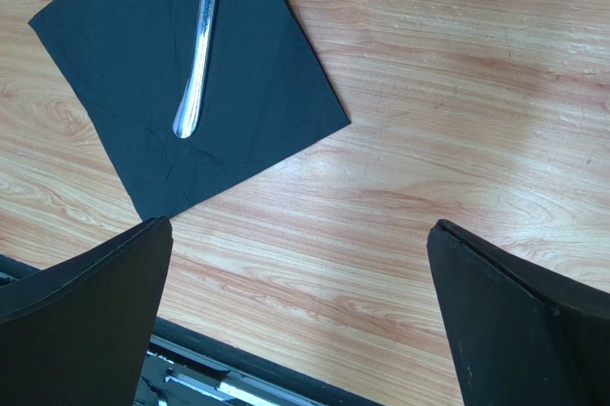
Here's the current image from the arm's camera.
> A person stands in front of the camera, facing it. Which of their hands, right or left, is farther from the dark navy napkin near (123, 34)?
Left.
> A vertical line starts at the photo's centre and slides sideways. To reach a side edge without ever crossing the dark navy napkin near (123, 34), which way should it slide, right or left?
Right.
